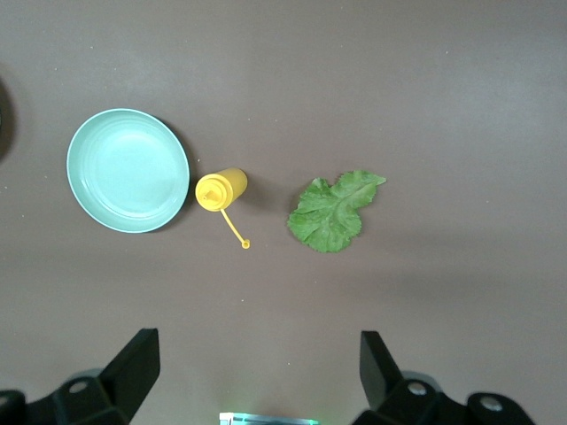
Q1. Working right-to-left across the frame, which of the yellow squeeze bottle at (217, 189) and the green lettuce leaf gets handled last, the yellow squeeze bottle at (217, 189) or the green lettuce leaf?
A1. the yellow squeeze bottle

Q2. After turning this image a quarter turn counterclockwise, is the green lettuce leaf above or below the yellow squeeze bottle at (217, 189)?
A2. above

